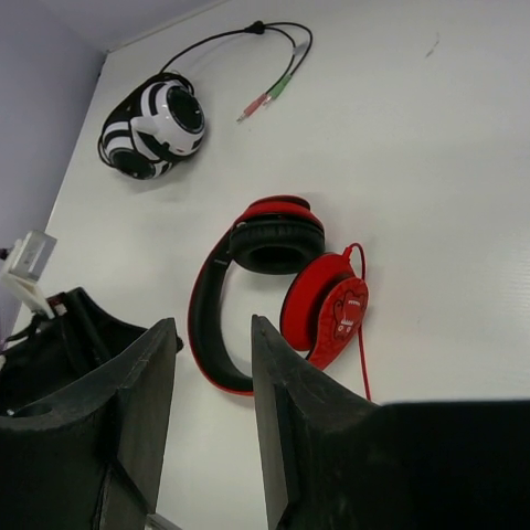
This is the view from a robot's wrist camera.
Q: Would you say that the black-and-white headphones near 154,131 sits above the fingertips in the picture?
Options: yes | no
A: yes
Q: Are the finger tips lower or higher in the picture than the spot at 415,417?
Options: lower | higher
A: higher
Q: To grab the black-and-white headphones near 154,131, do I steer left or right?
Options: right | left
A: left
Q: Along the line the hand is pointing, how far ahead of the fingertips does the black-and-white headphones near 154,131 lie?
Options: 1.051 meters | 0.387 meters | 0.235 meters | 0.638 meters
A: 0.387 meters
